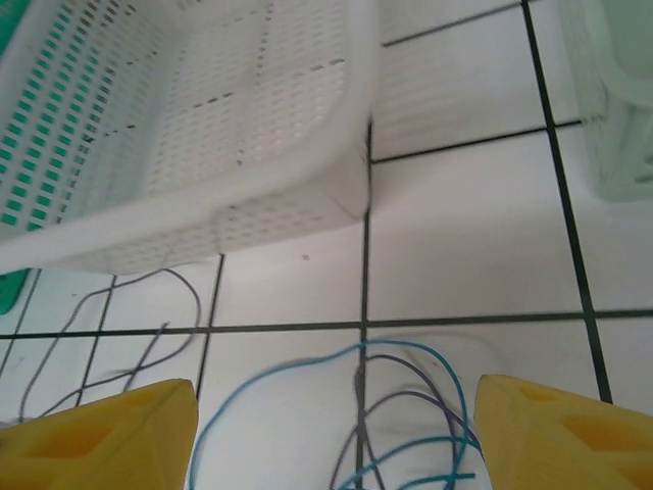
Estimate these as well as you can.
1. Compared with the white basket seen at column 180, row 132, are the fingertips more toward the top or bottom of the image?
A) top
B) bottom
B) bottom
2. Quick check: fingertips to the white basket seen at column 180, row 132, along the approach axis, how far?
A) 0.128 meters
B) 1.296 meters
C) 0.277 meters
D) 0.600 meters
C) 0.277 meters
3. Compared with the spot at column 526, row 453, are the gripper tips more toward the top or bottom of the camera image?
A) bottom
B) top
B) top
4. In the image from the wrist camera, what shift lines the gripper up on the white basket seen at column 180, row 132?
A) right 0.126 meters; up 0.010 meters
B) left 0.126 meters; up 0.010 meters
B) left 0.126 meters; up 0.010 meters
